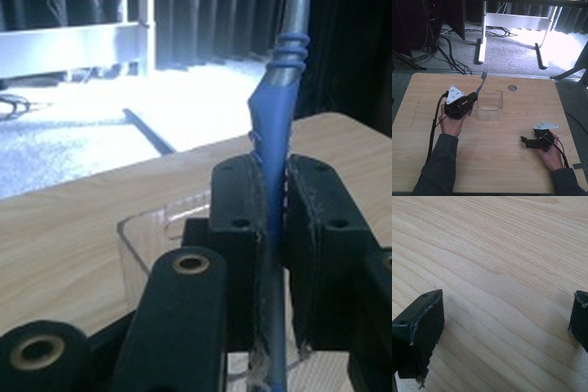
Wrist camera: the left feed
<question>Is the camera more than 0.2 m away from the toothbrush seen at [276, 128]?</question>
<answer>No</answer>
<question>How far is the toothbrush seen at [276, 128] from the spot at pixel [83, 37], in meters?</question>
<answer>1.65 m</answer>
<question>Tell me the distance from the viewpoint to the spot at pixel [230, 15]. Measure in meters.</question>
<answer>2.44 m</answer>
<question>depth from camera for the spot at pixel [89, 136]
Measure in meters.</question>
<answer>1.76 m</answer>
